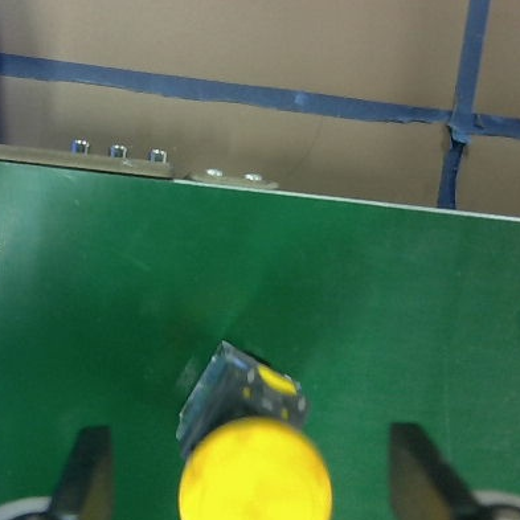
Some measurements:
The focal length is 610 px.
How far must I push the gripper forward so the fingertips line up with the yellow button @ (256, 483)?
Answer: 6 mm
